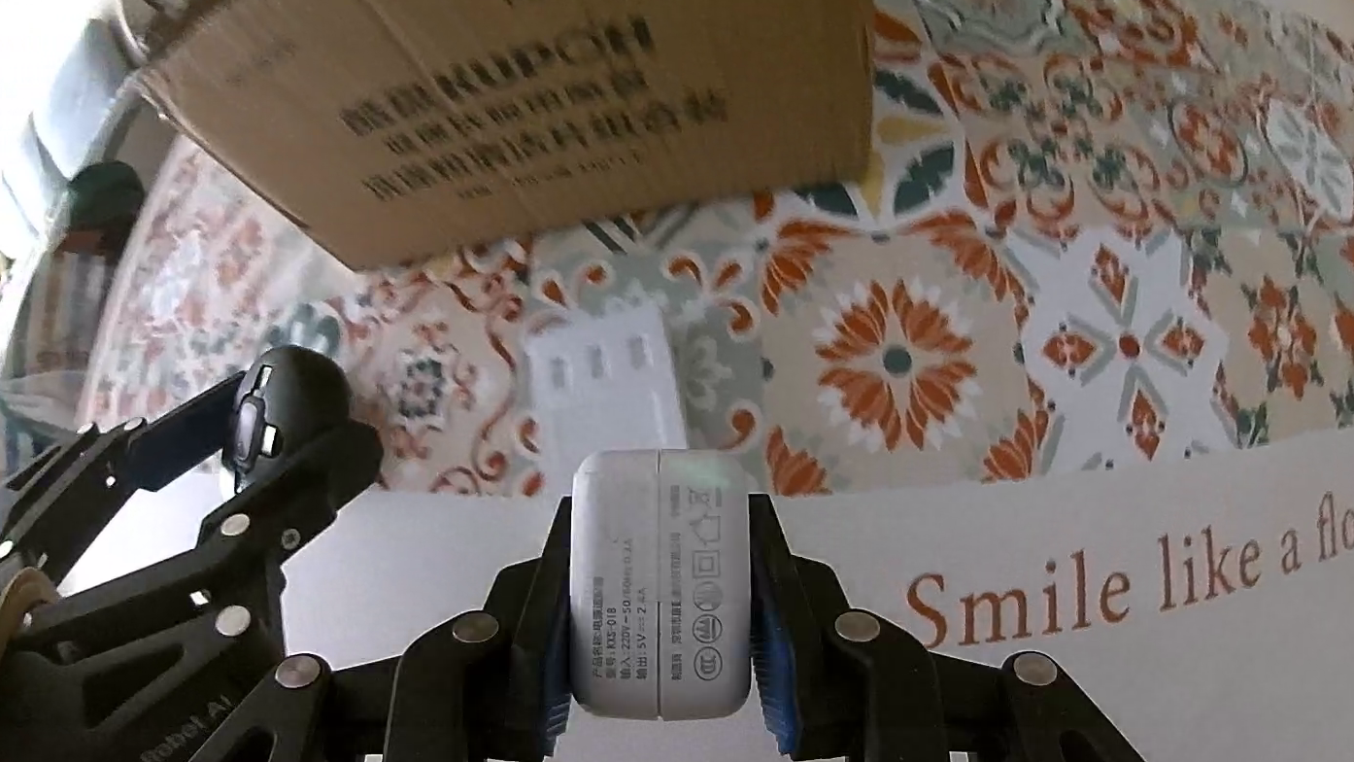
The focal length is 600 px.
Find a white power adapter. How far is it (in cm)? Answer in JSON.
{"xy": [660, 589], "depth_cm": 8.2}
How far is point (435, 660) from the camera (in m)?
0.07
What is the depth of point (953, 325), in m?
0.19
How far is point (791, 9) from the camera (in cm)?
13.6
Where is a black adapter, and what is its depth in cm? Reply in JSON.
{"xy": [287, 404], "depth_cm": 13.6}
